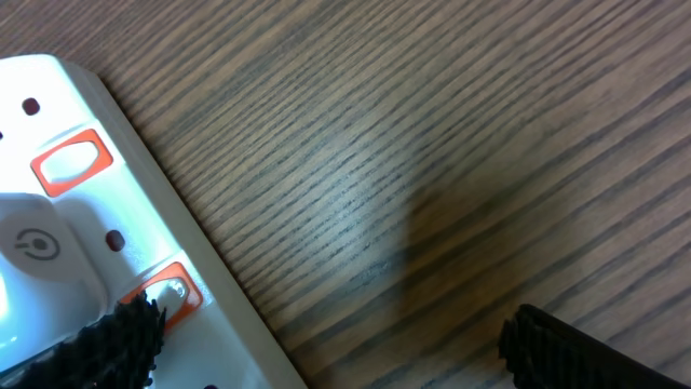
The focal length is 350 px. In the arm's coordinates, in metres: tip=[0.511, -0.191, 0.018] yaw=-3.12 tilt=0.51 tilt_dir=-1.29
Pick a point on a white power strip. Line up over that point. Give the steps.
White power strip: pixel (78, 161)
Going straight down, the gripper lands at: (353, 299)
Gap right in the image ≈ -0.087 m
Gap up in the image ≈ 0.046 m
Image right, in the arm's axes = (cos(yaw), sin(yaw)) = (cos(-3.12), sin(-3.12)) = (-1.000, -0.022)
Image up, in the arm's axes = (-sin(yaw), cos(yaw)) = (0.022, -1.000)
Move = gap right × image right + gap up × image up = -0.087 × (-1.000, -0.022) + 0.046 × (0.022, -1.000) = (0.088, -0.044) m
New position = tip + move = (0.511, -0.191) + (0.088, -0.044) = (0.599, -0.235) m
Distance to move = √(0.088² + (-0.044)²) = 0.098 m
Lined up to begin with (within 0.02 m)? 0.098 ≥ 0.02, so no
